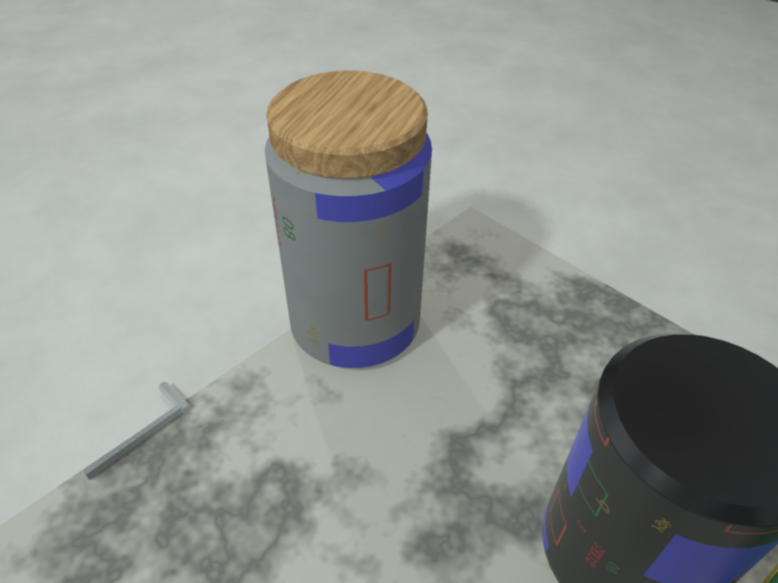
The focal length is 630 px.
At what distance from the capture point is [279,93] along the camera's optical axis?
0.282 metres

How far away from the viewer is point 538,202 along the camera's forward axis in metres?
0.464

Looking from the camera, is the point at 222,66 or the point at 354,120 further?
the point at 222,66

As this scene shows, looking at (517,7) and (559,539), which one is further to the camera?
(517,7)

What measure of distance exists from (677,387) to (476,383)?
0.145 m

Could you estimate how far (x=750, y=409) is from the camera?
0.206 m

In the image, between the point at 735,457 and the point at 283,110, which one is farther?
the point at 283,110

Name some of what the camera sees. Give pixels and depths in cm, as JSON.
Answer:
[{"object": "hex key", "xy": [143, 433], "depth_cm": 31.7}]

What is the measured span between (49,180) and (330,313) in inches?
11.49

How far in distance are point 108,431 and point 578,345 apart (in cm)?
26.1

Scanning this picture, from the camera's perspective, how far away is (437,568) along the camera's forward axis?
0.277 meters

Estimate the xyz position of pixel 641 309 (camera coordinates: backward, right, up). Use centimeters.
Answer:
(-38.8, 15.5, -1.1)

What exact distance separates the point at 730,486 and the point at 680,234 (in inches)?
11.42

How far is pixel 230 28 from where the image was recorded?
669 mm

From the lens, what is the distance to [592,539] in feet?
0.761

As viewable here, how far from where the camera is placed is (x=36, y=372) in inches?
13.79

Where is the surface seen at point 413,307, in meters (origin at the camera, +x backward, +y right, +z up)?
(-0.339, 0.013, -0.008)

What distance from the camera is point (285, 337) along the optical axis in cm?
36.9
